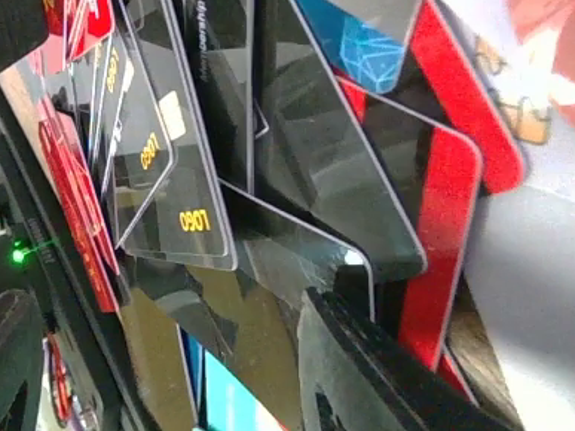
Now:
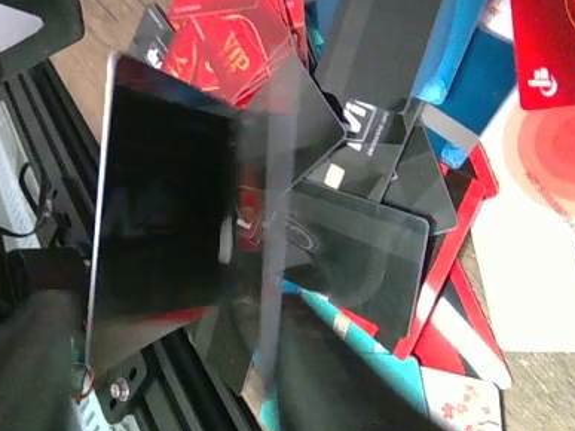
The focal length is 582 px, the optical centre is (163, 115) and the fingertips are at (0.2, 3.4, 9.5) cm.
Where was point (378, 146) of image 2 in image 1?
[208, 57]
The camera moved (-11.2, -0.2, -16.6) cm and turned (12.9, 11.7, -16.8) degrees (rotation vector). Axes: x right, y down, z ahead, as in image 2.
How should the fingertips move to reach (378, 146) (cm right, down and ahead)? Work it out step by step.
Same point in image 1: (208, 57)
Lens distortion: small
Corrected for the turn = (208, 57) rotated by (-12.9, -11.7, 16.8) degrees = (85, 185)
Shift in x = 85 - 378 = -293 px
Pixels from centre = 85 - 163 = -78 px
Depth = (focal length * move right - pixels from centre * move ahead) / shift = (582 * (-11.2) - (-78) * (-16.6)) / (-293) = (-6518.4 - 1294.8) / (-293) = -7813.2 / (-293) = 26.7 cm
Right of the camera = (x - centre x) * depth / focal length = (378 - 163) * 26.7 / 582 = 9.9 cm
Down from the camera = (y - centre y) * depth / focal length = (146 - 115) * 26.7 / 582 = 1.4 cm
Offset = (right, down, depth) - fingertips = (9.9, 1.4, 26.7) - (0.2, 3.4, 9.5) = (9.7, -2.0, 17.2) cm
Between the fingers? no
